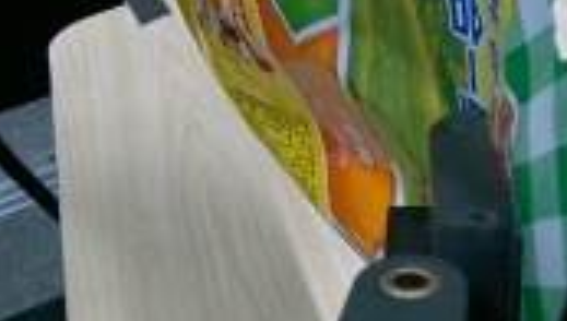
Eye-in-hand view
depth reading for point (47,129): 1496 mm.
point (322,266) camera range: 295 mm.
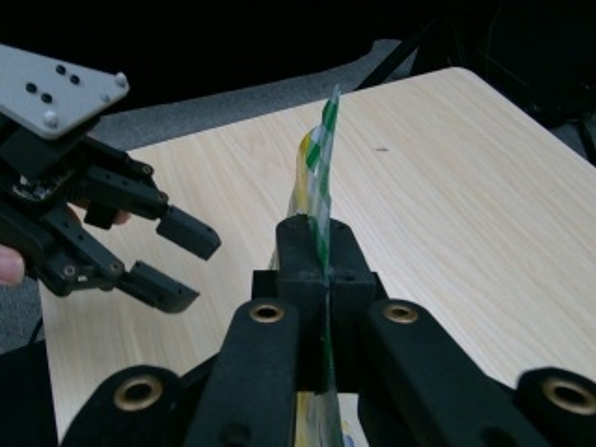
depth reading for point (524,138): 511 mm.
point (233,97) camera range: 1487 mm.
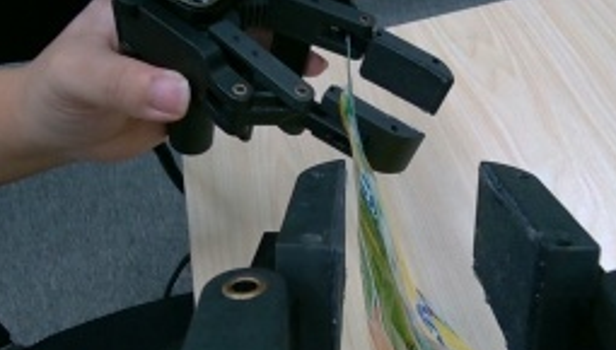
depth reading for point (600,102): 361 mm.
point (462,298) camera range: 297 mm.
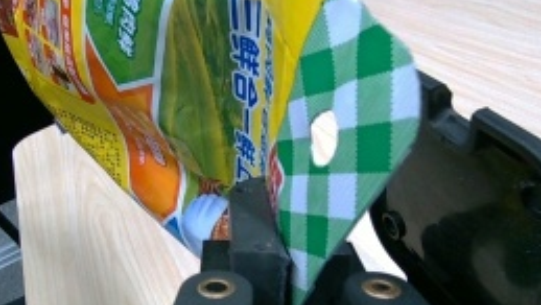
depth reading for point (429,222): 134 mm.
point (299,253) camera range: 79 mm.
